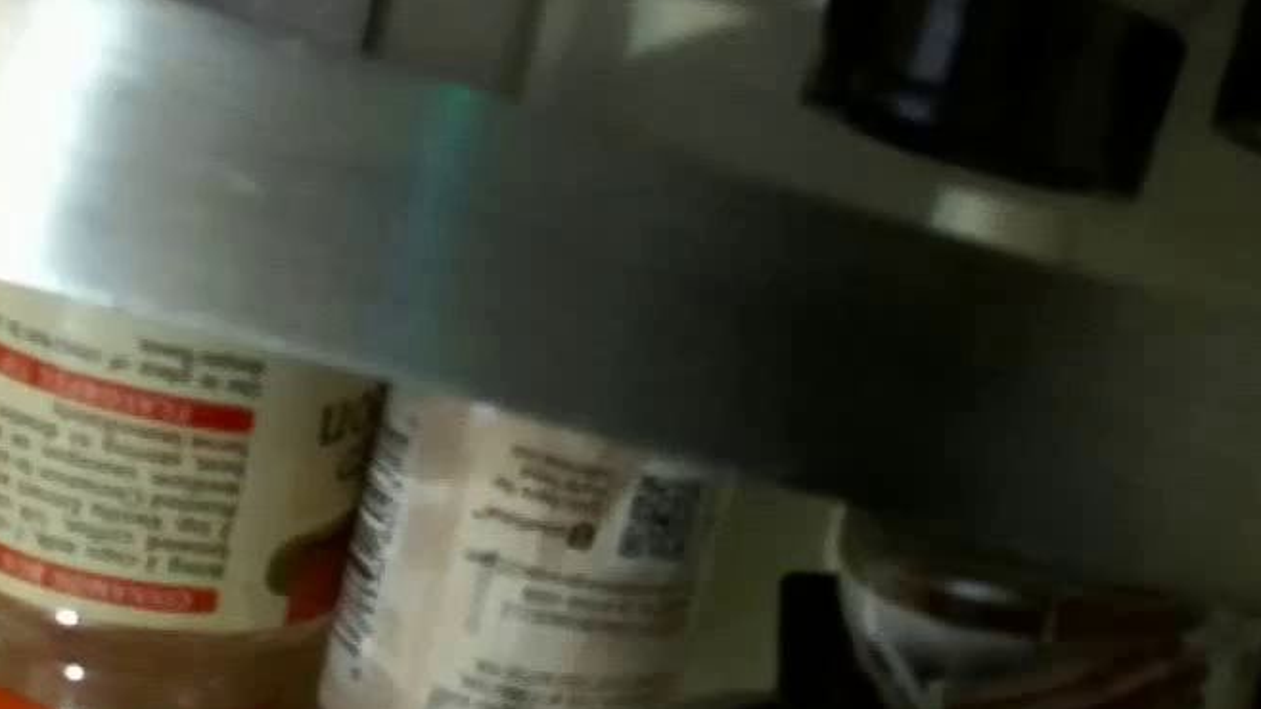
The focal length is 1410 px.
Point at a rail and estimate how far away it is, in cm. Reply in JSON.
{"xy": [667, 315], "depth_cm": 11.4}
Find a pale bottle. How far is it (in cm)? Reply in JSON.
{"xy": [537, 579], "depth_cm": 15.4}
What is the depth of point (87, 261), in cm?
11.0
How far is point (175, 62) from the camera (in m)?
0.107
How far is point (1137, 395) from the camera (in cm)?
11.8
